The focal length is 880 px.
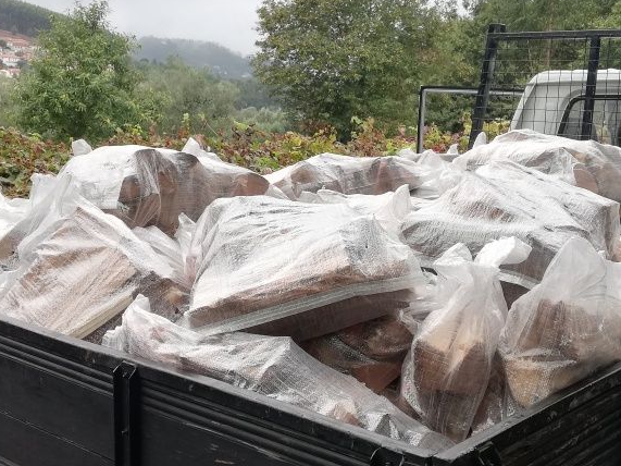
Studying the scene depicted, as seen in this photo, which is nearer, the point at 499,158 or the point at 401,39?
the point at 499,158

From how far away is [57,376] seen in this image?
5.98ft

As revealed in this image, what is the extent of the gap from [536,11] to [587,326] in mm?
46071

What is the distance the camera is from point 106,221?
225cm

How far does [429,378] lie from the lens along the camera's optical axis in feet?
5.58

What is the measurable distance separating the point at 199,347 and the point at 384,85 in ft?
114

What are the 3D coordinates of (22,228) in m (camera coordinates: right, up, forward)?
(-0.84, 0.01, 2.55)

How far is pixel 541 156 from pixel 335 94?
3218 cm

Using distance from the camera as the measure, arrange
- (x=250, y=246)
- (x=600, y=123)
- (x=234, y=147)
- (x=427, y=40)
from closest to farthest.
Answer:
1. (x=250, y=246)
2. (x=600, y=123)
3. (x=234, y=147)
4. (x=427, y=40)

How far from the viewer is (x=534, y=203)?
8.38 ft

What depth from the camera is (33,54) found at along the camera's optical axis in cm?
3252

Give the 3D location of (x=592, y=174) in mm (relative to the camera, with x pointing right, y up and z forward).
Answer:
(1118, 231, 3492)

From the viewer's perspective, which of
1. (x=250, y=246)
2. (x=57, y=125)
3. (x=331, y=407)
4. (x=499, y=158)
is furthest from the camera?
(x=57, y=125)

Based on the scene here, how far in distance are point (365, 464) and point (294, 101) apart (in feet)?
114

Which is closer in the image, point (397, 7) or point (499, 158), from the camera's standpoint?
point (499, 158)

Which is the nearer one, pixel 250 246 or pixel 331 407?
pixel 331 407

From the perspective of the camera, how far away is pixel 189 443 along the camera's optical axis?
159 cm

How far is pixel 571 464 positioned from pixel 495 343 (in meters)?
0.26

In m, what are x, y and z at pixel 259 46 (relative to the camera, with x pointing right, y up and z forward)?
(-2.08, 7.56, 35.50)

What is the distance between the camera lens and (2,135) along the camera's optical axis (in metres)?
10.4

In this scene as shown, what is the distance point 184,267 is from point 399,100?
34.6m

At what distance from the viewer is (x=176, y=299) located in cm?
211

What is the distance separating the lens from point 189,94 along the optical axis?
170 feet
